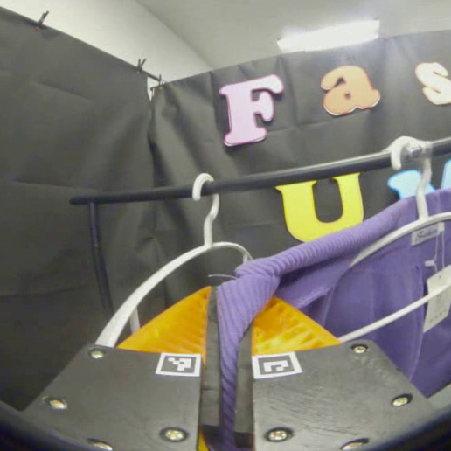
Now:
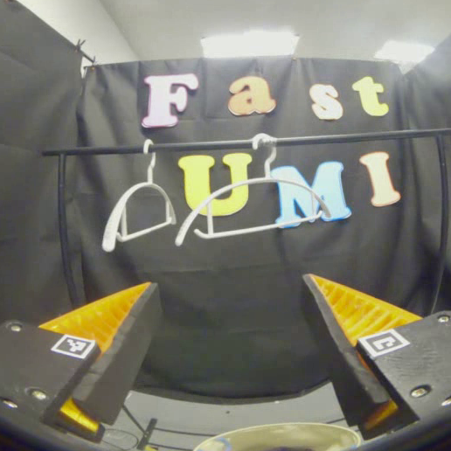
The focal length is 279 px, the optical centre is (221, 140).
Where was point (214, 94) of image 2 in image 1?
[304, 95]
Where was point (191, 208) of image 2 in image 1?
[294, 239]
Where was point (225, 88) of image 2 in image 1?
[316, 85]
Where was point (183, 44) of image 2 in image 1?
[259, 42]
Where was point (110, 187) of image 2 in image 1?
[194, 222]
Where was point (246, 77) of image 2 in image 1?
[337, 68]
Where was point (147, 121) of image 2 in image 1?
[230, 139]
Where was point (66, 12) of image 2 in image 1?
[115, 30]
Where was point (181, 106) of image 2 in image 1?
[267, 114]
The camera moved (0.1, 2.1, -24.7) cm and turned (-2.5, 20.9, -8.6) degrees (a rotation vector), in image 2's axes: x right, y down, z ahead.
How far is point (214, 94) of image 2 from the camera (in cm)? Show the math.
Same point in image 1: (304, 95)
Lens distortion: too large to triangulate
Depth by eye ≈ 141.8 cm
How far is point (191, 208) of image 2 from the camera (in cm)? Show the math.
Same point in image 1: (294, 239)
Lens distortion: too large to triangulate
Depth by eye ≈ 117.9 cm
